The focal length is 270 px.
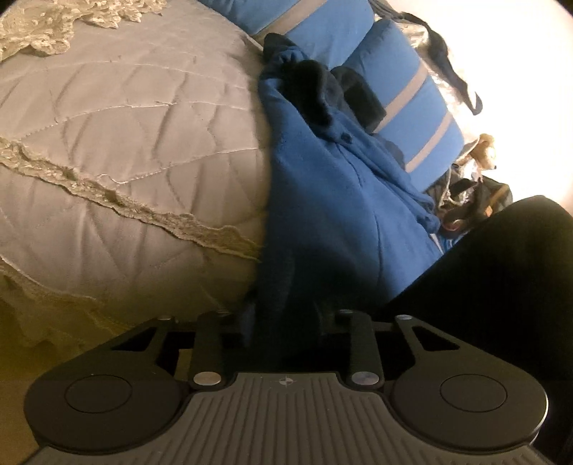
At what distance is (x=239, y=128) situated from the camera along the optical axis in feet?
0.581

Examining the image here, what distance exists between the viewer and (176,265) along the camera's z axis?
0.115 m

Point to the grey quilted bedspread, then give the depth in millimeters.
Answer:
[125, 143], 105 millimeters

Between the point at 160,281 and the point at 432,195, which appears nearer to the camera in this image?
the point at 160,281

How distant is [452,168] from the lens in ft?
2.851

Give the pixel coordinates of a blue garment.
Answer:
(322, 186)

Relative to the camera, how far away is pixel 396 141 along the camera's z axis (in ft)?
2.290

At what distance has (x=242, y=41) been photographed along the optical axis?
0.383 m

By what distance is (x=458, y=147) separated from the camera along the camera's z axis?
0.790m

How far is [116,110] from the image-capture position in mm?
106

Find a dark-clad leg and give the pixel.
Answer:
[483,285]

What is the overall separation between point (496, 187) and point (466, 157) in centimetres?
43.8

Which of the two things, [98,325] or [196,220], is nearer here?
[98,325]

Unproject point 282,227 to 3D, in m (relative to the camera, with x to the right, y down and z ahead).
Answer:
(-0.002, -0.008, 0.156)

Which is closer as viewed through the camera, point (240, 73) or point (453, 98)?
point (240, 73)

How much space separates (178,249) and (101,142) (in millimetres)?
64

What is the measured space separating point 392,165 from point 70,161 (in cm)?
40.8

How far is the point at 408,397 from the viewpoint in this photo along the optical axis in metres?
0.050

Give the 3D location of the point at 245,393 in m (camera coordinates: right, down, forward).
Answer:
(-0.009, 0.036, 0.055)
